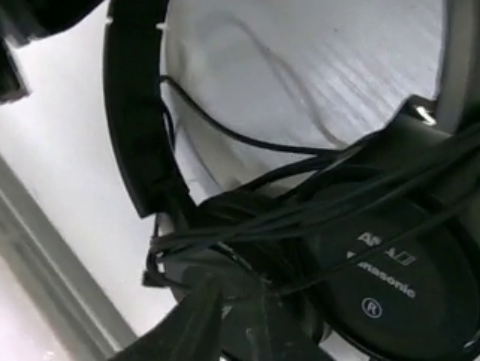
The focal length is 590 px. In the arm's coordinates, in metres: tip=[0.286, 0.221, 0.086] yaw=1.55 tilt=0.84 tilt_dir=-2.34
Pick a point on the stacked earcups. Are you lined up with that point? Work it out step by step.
Stacked earcups: at (425, 286)
Spot straight below the gripper: (307, 252)
Gap right in the picture ≈ 0.037 m
Gap up in the picture ≈ 0.001 m
Picture right, in the arm's axes = (cos(yaw), sin(yaw)) = (cos(1.55), sin(1.55)) = (0.021, 1.000)
Picture up, in the arm's axes = (-sin(yaw), cos(yaw)) = (-1.000, 0.021)
Move = gap right × picture right + gap up × picture up = 0.037 × (0.021, 1.000) + 0.001 × (-1.000, 0.021) = (0.000, 0.037) m
Target = tip + move = (0.286, 0.221) + (0.000, 0.037) = (0.286, 0.258) m
Length of the move = √(0.000² + 0.037²) = 0.037 m
Lined up (within 0.02 m)? 0.037 ≥ 0.02, so no
